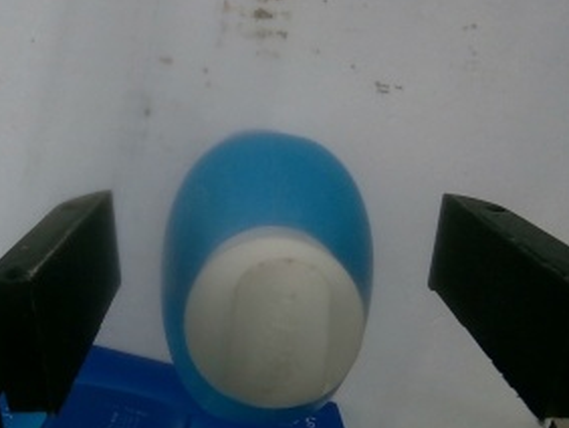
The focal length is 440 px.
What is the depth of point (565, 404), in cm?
7.3
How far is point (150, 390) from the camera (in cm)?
24.5
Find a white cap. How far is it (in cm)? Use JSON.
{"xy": [275, 315], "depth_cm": 7.8}
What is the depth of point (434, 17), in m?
0.244
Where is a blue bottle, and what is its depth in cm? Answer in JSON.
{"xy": [269, 243], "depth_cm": 8.2}
